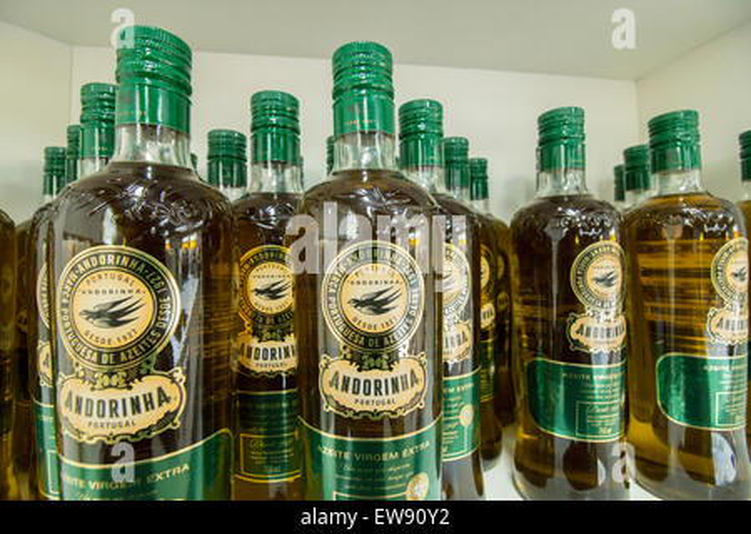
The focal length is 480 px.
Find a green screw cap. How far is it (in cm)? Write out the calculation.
Location: (154, 79)
Endpoints: (141, 25), (164, 125)
Apparent size = √((164 − 141)² + (125 − 25)²) = 103 px
Physical size ≈ 4.7 cm
Distance = focal length × physical size / apparent size = 480 × 4.7 / 103 = 21.9 cm
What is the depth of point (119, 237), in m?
0.204
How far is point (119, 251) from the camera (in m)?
0.202
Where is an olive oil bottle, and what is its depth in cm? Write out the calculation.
Location: (146, 299)
Endpoints: (142, 496), (149, 29)
Apparent size = √((149 − 142)² + (496 − 29)²) = 467 px
Physical size ≈ 20.4 cm
Distance = focal length × physical size / apparent size = 480 × 20.4 / 467 = 21.0 cm
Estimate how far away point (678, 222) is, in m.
0.317
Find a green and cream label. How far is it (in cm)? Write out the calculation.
Location: (117, 346)
Endpoints: (114, 246), (119, 441)
Apparent size = √((119 − 114)² + (441 − 246)²) = 195 px
Physical size ≈ 8.3 cm
Distance = focal length × physical size / apparent size = 480 × 8.3 / 195 = 20.4 cm
